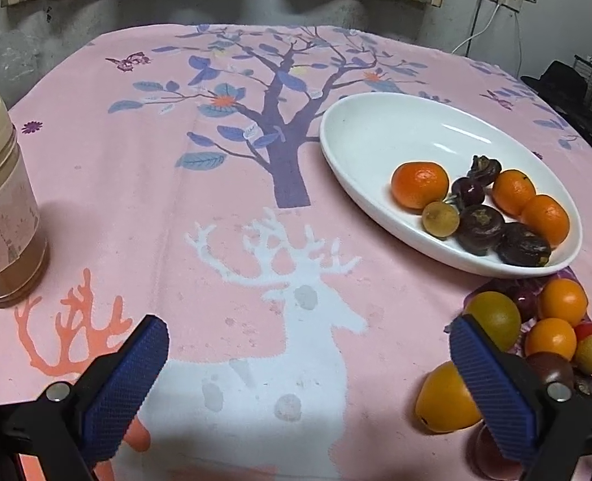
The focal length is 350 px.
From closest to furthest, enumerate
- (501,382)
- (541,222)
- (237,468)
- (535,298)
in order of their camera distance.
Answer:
(501,382) → (237,468) → (535,298) → (541,222)

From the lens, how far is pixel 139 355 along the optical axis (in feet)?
0.296

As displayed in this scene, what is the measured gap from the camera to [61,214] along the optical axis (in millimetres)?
211

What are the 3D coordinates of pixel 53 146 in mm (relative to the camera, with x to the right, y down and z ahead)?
(-229, -84, 260)

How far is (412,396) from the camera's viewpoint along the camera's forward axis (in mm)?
161

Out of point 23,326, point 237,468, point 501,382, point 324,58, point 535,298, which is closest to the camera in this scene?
point 501,382

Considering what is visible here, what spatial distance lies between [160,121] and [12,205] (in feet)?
0.652

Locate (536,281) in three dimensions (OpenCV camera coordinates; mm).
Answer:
(179, 33, 215)

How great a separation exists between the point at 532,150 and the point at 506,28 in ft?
3.366

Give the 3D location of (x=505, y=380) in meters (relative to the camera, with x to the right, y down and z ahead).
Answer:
(0.053, 0.036, 0.071)

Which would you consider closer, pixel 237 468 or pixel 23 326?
pixel 237 468

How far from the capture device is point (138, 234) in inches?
8.27

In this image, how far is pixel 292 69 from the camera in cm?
43.1

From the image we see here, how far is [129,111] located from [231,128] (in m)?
0.116

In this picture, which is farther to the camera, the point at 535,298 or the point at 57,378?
the point at 535,298

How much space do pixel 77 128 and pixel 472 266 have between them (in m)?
0.360

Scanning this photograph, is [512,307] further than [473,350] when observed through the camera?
Yes

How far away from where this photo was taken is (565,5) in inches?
33.47

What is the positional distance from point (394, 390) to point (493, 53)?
1.393 m

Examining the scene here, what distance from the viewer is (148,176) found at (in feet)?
0.817

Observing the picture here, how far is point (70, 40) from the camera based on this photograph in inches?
32.51

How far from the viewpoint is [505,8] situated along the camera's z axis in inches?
35.87

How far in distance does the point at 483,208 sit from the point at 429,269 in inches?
2.51
